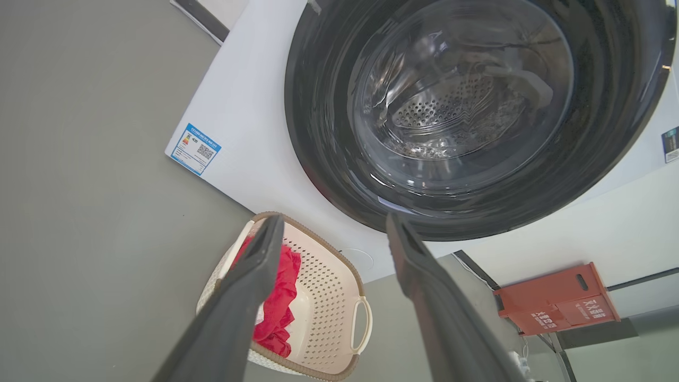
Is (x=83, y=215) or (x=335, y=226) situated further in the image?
(x=335, y=226)

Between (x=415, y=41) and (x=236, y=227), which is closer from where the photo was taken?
(x=415, y=41)

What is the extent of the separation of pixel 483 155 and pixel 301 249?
1.352ft

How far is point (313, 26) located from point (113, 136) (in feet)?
1.410

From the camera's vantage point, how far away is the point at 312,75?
0.387 metres

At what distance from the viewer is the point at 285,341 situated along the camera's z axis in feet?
1.625

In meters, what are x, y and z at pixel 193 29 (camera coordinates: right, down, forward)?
(-0.435, -0.519, 0.765)

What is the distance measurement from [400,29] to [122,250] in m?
0.541

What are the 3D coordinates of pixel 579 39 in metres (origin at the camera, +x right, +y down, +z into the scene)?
(0.299, -0.201, 0.305)

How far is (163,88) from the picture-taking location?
23.86 inches

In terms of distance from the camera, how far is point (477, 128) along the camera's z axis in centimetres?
45.3

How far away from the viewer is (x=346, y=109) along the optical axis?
16.78 inches

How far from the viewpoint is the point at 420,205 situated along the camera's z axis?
52.7cm

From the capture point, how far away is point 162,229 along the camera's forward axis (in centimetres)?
47.8

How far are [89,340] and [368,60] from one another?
556mm

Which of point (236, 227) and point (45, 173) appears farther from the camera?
point (236, 227)

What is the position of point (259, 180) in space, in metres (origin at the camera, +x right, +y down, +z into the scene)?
(-0.168, -0.045, 0.554)

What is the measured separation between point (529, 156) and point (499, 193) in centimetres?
8.0

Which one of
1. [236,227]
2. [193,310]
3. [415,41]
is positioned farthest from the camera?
[236,227]

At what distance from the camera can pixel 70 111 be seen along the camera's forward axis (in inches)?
17.41

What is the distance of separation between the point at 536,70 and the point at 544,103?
0.178 ft

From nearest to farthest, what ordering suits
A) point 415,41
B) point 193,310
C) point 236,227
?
1. point 415,41
2. point 193,310
3. point 236,227

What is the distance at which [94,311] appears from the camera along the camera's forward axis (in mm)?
360
